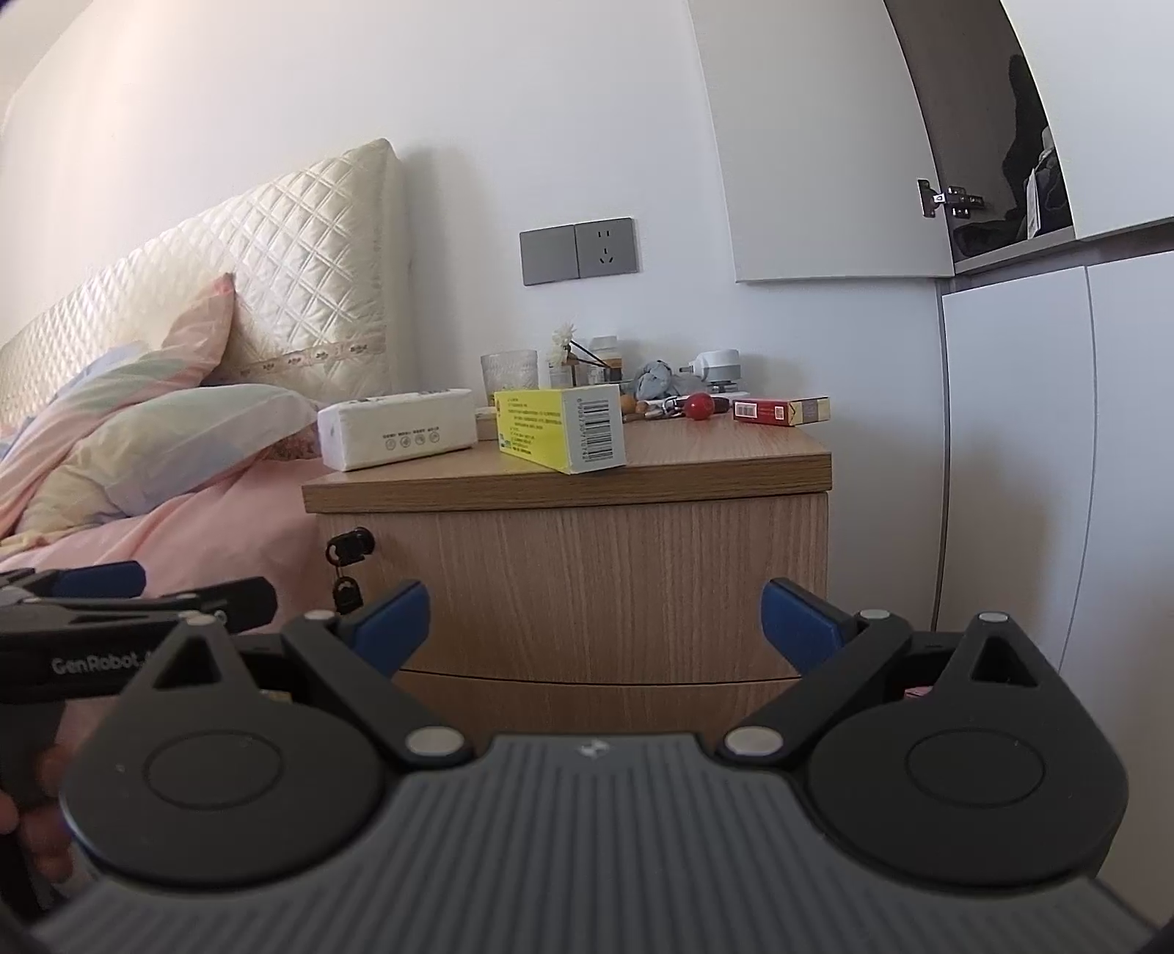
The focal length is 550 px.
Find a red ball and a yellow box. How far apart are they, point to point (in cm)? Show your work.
Red ball: at (698, 405), depth ≈ 57.2 cm
Yellow box: at (572, 432), depth ≈ 33.3 cm
Gap across the image ≈ 12.9 cm
Depth gap = 57.2 − 33.3 = 23.9 cm
Straight-line distance = √(gap across the image² + depth gap²) = √(12.9² + 23.9²) = 27.2 cm
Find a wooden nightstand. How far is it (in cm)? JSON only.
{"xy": [593, 601], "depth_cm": 38.2}
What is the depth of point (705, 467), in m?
0.34
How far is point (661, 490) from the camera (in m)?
0.35
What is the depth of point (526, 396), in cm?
38.9
